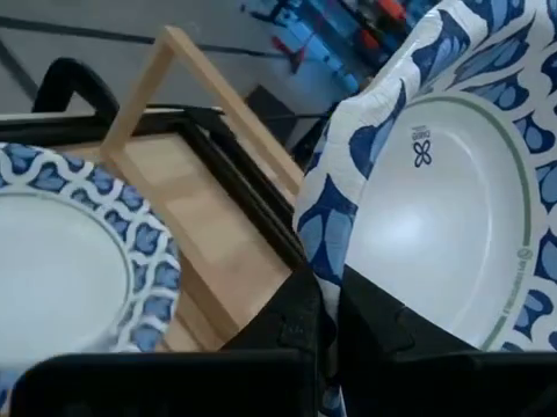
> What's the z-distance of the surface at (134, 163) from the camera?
That's 0.405 m.
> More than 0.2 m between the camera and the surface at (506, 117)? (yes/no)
No.
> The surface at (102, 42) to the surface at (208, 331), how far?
Straight line: 2.233 m.
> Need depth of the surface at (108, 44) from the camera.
Maybe 2.125 m.
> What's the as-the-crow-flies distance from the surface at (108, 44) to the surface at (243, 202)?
roughly 2.082 m
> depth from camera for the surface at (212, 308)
Roughly 0.363 m from the viewpoint.
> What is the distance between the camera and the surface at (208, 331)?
Its depth is about 0.356 m.
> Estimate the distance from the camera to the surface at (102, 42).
Close to 2.109 m.
